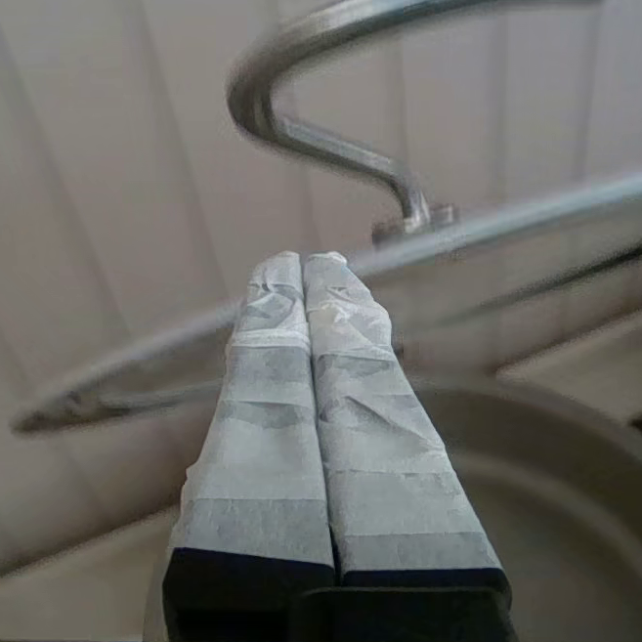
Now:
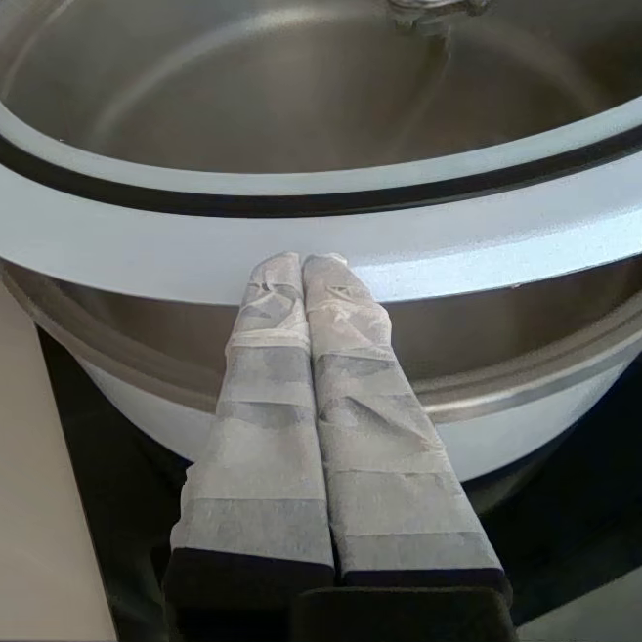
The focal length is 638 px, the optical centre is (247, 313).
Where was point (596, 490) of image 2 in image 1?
out of view
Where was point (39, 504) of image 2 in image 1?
out of view
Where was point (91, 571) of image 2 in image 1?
out of view
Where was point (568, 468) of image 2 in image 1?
out of view
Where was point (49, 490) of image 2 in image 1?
out of view
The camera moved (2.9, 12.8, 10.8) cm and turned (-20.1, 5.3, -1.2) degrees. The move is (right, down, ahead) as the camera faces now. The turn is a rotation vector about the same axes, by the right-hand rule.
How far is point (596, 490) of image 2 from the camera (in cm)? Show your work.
Match in image 1: out of view, so can't triangulate
Depth ≈ 28.2 cm
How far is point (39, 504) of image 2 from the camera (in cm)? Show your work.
Match in image 1: out of view, so can't triangulate
Depth ≈ 30.7 cm
